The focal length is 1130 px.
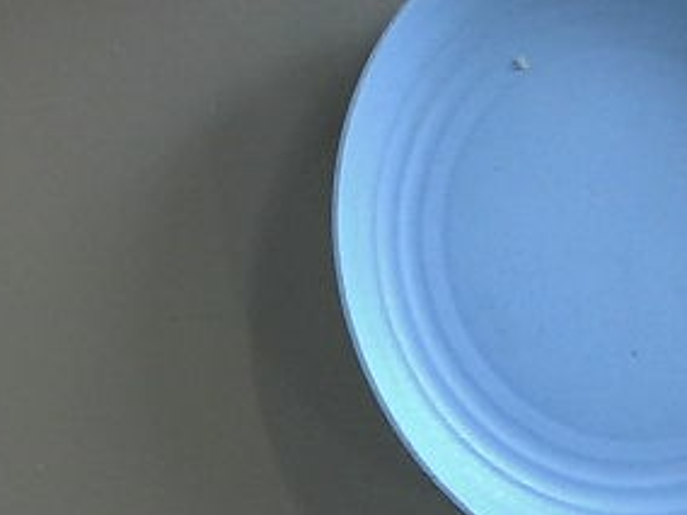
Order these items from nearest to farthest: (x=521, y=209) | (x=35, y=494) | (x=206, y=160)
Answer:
1. (x=35, y=494)
2. (x=206, y=160)
3. (x=521, y=209)

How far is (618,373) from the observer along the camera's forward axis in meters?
0.386

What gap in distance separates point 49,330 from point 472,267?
0.138 m

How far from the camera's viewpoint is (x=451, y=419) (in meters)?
0.362

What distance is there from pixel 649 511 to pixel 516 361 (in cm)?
6.3

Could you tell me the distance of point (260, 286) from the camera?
357 millimetres

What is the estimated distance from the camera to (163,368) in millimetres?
345

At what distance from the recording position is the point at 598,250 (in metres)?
0.389

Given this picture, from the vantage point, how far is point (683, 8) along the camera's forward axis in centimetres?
40.1

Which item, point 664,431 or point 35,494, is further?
point 664,431

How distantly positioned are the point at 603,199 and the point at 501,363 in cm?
6.7

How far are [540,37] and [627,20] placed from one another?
0.033m

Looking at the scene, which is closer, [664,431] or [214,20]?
[214,20]

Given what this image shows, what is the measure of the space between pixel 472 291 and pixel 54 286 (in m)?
0.135

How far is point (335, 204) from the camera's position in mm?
337

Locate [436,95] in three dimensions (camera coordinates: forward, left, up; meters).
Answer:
(0.374, -0.030, 0.053)

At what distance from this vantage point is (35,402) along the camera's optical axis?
0.332 meters

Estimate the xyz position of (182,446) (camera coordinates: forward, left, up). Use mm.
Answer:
(344, 49, -58)

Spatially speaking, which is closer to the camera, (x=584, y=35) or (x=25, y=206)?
(x=25, y=206)

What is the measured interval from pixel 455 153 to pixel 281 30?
7.0cm

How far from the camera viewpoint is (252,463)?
35.0cm

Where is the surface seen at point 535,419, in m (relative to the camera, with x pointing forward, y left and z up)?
(0.375, -0.061, -0.052)

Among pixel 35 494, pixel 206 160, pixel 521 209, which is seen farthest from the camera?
pixel 521 209
